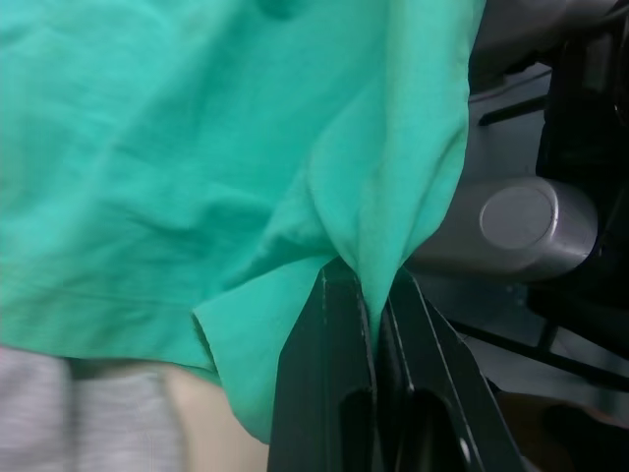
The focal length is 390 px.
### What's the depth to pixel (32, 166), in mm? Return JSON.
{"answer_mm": 146}

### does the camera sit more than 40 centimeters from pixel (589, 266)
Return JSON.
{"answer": false}

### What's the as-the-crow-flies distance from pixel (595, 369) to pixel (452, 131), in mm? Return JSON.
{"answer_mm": 1122}

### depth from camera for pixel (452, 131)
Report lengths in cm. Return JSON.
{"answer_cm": 7.4}

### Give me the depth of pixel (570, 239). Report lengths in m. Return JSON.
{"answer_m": 0.299}

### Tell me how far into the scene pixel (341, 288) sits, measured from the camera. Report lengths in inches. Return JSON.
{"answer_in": 2.8}

